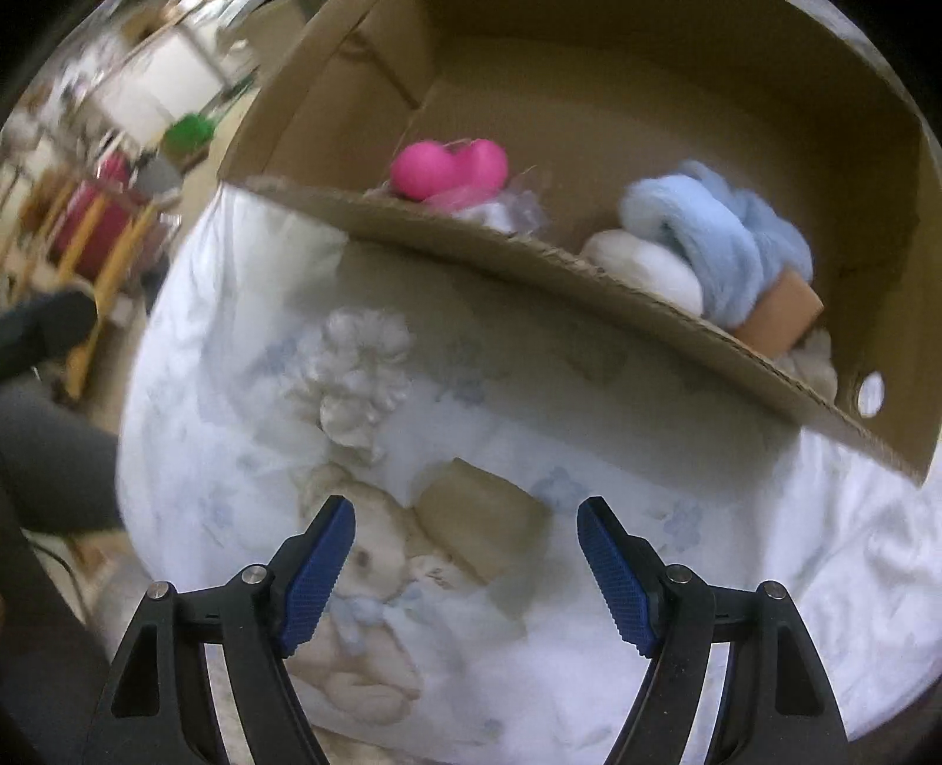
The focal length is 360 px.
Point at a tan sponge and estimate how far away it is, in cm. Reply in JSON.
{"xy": [480, 521], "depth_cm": 13.2}
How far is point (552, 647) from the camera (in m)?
0.126
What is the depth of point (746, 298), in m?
0.098
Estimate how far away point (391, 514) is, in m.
0.147
